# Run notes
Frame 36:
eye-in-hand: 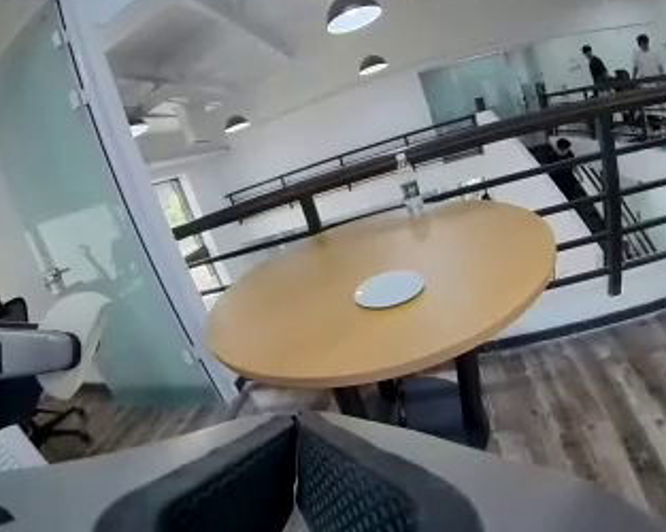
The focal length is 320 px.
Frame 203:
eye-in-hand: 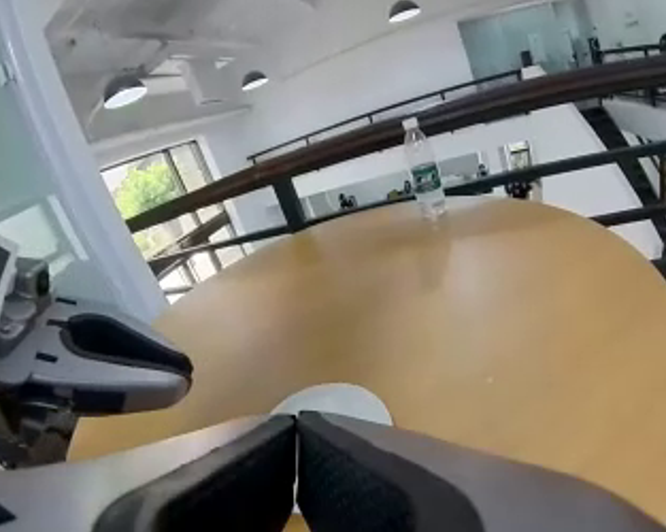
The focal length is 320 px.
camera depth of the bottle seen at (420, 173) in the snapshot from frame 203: 2.3 feet.
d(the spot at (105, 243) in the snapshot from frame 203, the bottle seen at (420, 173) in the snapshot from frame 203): 3.8 feet.
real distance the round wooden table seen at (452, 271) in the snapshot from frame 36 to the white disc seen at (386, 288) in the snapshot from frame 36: 0.5 feet.
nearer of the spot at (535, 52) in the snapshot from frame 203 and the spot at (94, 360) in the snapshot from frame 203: The spot at (94, 360) in the snapshot from frame 203.
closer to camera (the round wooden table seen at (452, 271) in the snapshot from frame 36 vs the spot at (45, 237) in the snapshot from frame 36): The round wooden table seen at (452, 271) in the snapshot from frame 36.
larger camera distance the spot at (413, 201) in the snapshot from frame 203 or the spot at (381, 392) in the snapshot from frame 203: The spot at (413, 201) in the snapshot from frame 203.
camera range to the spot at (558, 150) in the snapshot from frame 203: 11.7 feet.
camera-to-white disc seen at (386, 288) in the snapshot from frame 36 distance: 2.3 feet.
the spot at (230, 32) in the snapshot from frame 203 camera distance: 15.3 feet.
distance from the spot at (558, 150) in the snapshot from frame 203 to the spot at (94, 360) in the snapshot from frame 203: 15.8 feet.
